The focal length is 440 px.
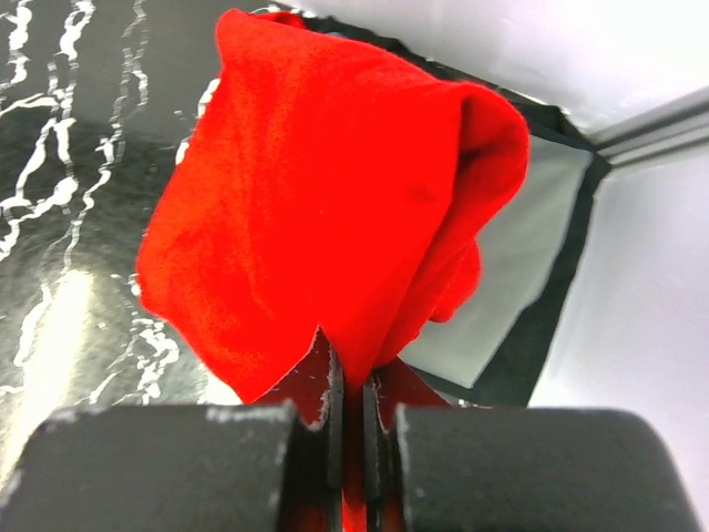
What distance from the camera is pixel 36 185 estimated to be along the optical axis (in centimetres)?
31.0

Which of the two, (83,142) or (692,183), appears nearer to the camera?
(692,183)

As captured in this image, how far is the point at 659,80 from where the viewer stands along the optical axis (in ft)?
0.924

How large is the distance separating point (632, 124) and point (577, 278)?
12.8cm

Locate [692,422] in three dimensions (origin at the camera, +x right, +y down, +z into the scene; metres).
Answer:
(0.185, 0.084, 0.237)

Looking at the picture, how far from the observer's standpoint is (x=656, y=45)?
251mm

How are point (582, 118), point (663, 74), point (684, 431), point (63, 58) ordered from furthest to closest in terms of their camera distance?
point (582, 118)
point (63, 58)
point (663, 74)
point (684, 431)

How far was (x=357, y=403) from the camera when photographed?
94 millimetres

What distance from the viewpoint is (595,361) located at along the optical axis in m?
0.322

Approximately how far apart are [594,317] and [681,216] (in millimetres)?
94

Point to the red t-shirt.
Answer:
(321, 211)

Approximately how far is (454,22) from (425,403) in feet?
0.942

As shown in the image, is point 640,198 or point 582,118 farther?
point 582,118

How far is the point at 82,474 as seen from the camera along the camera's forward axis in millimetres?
31

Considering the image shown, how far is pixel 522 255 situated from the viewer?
0.299 meters

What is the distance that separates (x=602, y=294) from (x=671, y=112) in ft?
0.448

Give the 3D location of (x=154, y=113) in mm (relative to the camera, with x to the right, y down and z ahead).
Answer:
(-151, -116, 319)

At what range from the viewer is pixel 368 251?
101 mm
